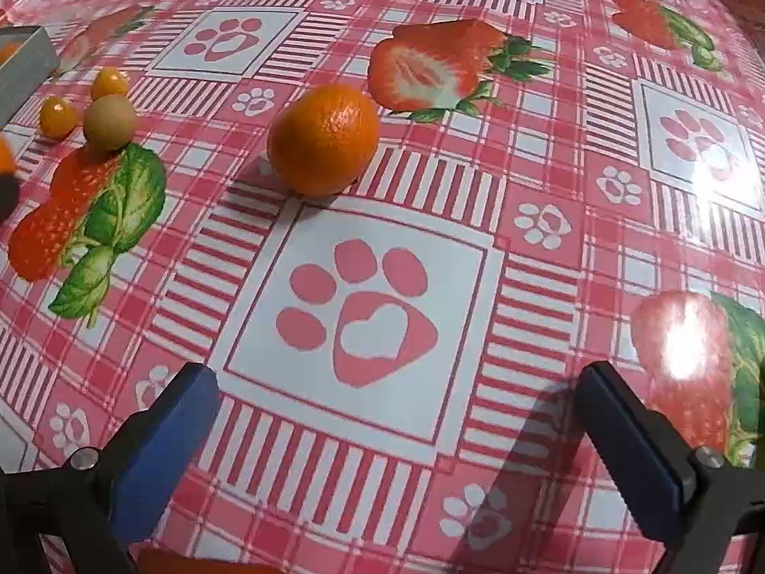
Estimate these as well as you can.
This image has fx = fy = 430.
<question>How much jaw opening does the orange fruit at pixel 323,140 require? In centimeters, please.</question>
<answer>3.8 cm</answer>
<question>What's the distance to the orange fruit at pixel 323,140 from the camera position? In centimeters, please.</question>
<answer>12.1 cm</answer>
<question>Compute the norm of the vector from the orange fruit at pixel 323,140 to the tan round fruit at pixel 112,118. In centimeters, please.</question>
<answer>10.7 cm</answer>
